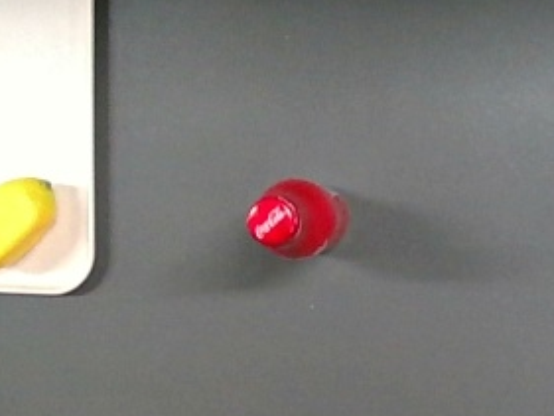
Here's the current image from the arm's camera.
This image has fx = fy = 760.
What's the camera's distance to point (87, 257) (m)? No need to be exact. Roughly 0.62 metres.
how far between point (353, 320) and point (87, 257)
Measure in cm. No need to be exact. Roughly 22 centimetres.
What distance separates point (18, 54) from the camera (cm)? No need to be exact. Roughly 64 centimetres.
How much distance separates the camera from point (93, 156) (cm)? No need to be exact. Roughly 63 centimetres.
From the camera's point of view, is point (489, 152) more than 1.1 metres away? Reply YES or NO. NO.
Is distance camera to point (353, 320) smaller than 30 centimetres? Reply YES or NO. NO.
